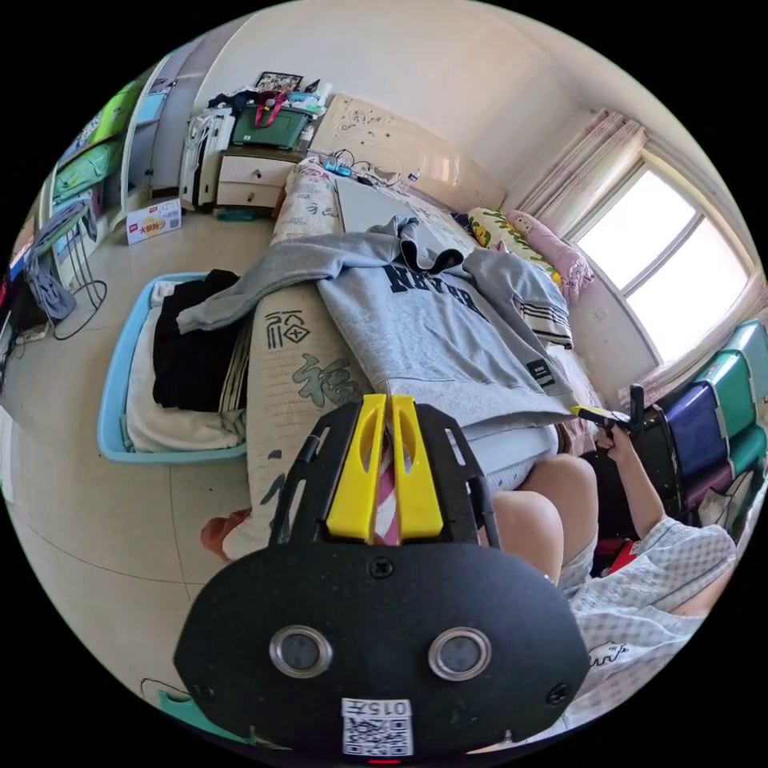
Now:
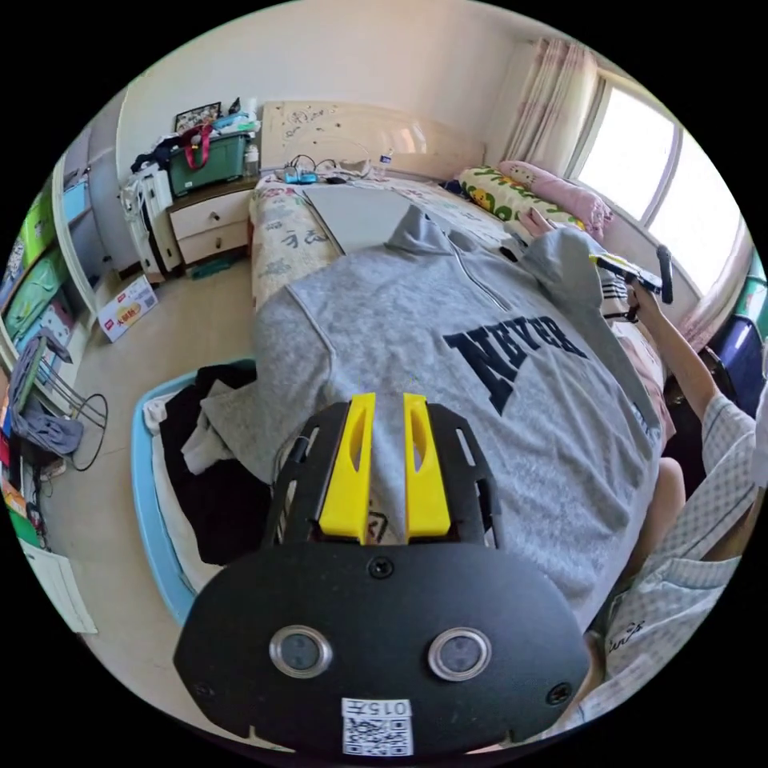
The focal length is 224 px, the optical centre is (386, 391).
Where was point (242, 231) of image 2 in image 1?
[273, 195]
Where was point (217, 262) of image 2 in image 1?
[243, 212]
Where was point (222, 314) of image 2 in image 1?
[233, 255]
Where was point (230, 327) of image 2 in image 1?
[238, 267]
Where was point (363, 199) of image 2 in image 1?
[378, 203]
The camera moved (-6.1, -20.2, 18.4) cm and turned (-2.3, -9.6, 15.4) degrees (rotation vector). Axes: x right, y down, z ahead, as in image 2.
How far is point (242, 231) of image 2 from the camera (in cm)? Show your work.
Same point in image 1: (273, 195)
Lens distortion: too large to triangulate
Depth ~ 99.8 cm
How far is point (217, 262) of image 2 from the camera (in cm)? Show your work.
Same point in image 1: (243, 212)
Lens distortion: too large to triangulate
Depth ~ 106.1 cm
